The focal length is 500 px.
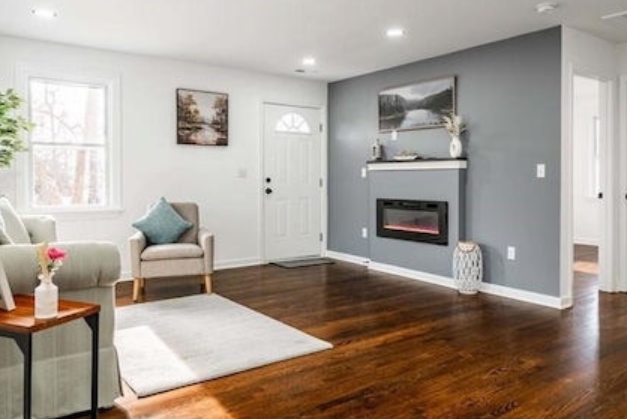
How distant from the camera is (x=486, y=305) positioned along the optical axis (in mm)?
4486

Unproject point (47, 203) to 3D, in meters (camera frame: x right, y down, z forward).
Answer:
(-2.68, -0.06, 5.00)

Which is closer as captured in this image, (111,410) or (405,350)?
(111,410)

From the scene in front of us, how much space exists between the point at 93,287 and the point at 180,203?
2971 mm

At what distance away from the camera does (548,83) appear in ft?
14.5

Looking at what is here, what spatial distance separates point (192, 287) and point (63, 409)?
274 centimetres

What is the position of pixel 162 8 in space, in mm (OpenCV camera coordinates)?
(-1195, -1592, 3896)

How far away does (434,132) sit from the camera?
218 inches

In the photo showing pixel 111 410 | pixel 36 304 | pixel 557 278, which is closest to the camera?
pixel 36 304

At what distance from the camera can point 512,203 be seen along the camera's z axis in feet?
15.6

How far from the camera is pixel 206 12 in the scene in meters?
4.01

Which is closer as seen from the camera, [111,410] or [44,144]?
[111,410]

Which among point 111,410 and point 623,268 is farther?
point 623,268

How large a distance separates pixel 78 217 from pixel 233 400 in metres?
3.35

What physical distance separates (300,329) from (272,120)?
11.4ft

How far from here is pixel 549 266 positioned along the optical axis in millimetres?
4469

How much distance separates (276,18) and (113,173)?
2.48m

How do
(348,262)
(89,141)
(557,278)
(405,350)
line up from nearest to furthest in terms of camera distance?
(405,350) → (557,278) → (89,141) → (348,262)

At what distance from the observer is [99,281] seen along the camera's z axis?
7.71 ft

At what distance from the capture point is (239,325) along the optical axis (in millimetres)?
3783

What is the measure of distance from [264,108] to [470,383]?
4512 mm

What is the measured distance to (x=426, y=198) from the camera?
5492 millimetres

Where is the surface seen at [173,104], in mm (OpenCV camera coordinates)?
(-1605, -1202, 5660)
